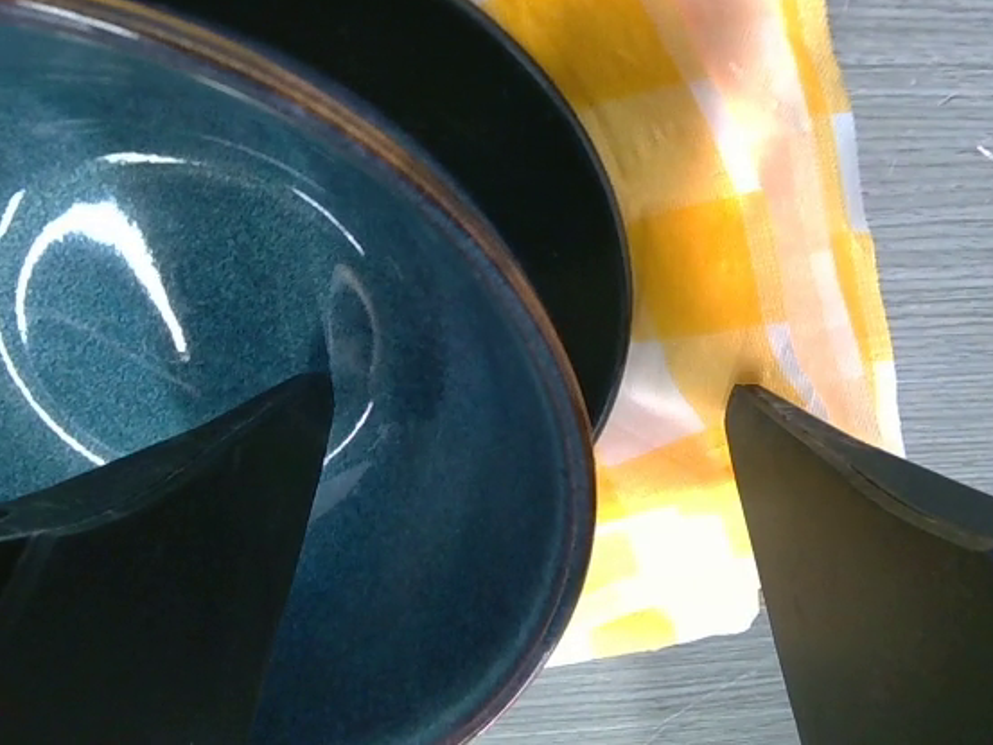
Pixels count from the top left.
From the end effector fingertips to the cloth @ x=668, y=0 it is 8 cm.
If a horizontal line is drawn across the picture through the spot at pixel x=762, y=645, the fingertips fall above it.
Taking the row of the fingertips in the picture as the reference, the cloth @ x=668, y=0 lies above it.
